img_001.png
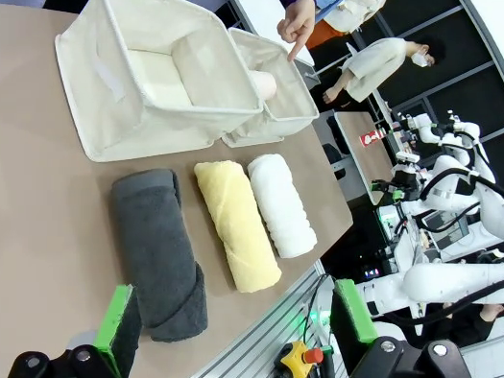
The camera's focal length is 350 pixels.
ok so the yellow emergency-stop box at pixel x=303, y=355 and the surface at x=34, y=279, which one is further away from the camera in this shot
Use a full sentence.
Checking the yellow emergency-stop box at pixel x=303, y=355 against the surface at x=34, y=279, the farther from the camera turns out to be the yellow emergency-stop box at pixel x=303, y=355.
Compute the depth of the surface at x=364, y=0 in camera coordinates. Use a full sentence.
The distance from the camera to the surface at x=364, y=0 is 2.486 meters.
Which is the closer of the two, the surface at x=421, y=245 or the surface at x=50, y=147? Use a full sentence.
Between the surface at x=421, y=245 and the surface at x=50, y=147, the one that comes first in depth is the surface at x=50, y=147.
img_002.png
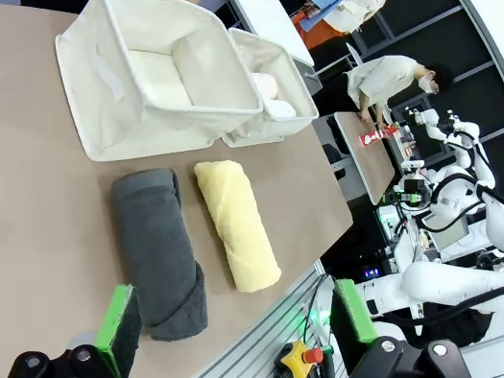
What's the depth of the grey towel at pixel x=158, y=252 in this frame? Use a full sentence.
Judging by eye, the grey towel at pixel x=158, y=252 is 0.382 meters from the camera.
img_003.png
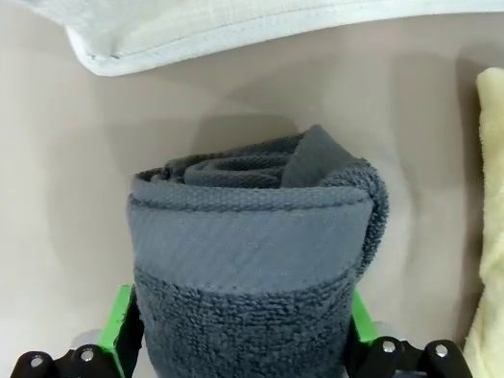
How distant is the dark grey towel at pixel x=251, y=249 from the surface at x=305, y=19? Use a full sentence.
In the real scene, the surface at x=305, y=19 and the dark grey towel at pixel x=251, y=249 are separated by 0.109 meters, point to point.
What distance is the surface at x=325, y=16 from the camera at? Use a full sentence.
From the viewpoint of this photo, the surface at x=325, y=16 is 0.140 meters away.
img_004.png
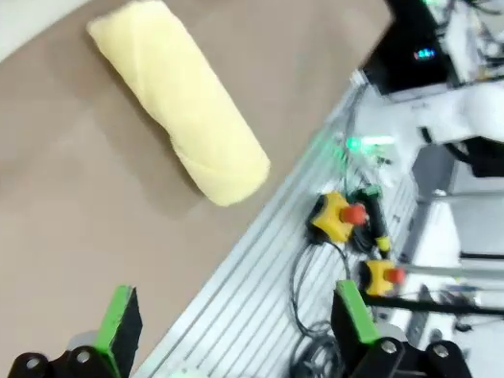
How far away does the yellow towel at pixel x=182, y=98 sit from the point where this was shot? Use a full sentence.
From the lens, the yellow towel at pixel x=182, y=98 is about 0.303 meters away.
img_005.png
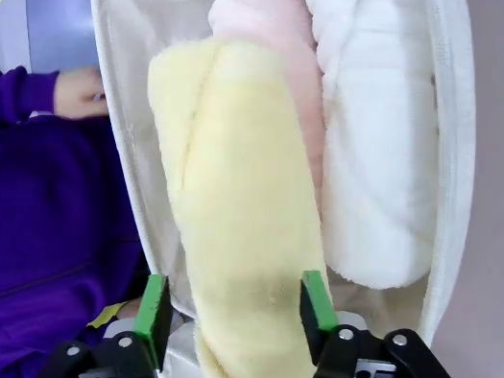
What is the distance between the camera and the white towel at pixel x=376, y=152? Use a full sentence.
The distance from the camera to the white towel at pixel x=376, y=152 comes out to 0.185 meters.
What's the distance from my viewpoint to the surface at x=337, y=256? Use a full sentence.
From where the picture was taken, the surface at x=337, y=256 is about 0.221 meters away.
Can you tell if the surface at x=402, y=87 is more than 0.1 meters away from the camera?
yes
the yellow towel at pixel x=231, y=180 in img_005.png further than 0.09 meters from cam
yes
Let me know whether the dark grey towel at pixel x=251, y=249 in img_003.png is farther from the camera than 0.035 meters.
yes
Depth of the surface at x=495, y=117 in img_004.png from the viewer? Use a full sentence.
Relative to the camera, the surface at x=495, y=117 in img_004.png sits at a depth of 0.539 meters.
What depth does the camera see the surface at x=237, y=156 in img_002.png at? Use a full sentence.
The distance between the lens and the surface at x=237, y=156 in img_002.png is 0.715 meters.
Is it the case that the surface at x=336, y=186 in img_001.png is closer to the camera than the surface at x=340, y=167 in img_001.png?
yes
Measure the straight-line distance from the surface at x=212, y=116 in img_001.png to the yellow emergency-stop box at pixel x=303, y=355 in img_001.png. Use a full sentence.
Measured in 3D, the distance from the surface at x=212, y=116 in img_001.png to the yellow emergency-stop box at pixel x=303, y=355 in img_001.png is 0.615 meters.
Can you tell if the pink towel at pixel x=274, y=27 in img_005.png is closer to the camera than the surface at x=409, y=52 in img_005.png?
no
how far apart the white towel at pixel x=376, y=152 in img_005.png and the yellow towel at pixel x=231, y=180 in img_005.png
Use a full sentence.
The real-world distance between the white towel at pixel x=376, y=152 in img_005.png and the yellow towel at pixel x=231, y=180 in img_005.png is approximately 0.084 meters.
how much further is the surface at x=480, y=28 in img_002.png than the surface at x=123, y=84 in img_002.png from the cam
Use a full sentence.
Compared with the surface at x=123, y=84 in img_002.png, the surface at x=480, y=28 in img_002.png is farther from the lens by 2.841 meters.
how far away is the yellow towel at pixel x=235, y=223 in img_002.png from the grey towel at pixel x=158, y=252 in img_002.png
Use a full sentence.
The estimated distance from the yellow towel at pixel x=235, y=223 in img_002.png to the grey towel at pixel x=158, y=252 in img_002.png is 0.176 meters.
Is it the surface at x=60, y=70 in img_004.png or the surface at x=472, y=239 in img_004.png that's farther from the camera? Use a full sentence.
Of the surface at x=60, y=70 in img_004.png and the surface at x=472, y=239 in img_004.png, the one farther from the camera is the surface at x=472, y=239 in img_004.png.
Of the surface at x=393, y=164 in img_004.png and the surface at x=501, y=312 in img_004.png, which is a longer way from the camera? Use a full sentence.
In terms of distance to the camera, between the surface at x=393, y=164 in img_004.png and the surface at x=501, y=312 in img_004.png the larger belongs to the surface at x=393, y=164 in img_004.png.
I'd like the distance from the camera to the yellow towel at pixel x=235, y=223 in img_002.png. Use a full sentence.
The z-distance from the camera to the yellow towel at pixel x=235, y=223 in img_002.png is 0.537 meters.
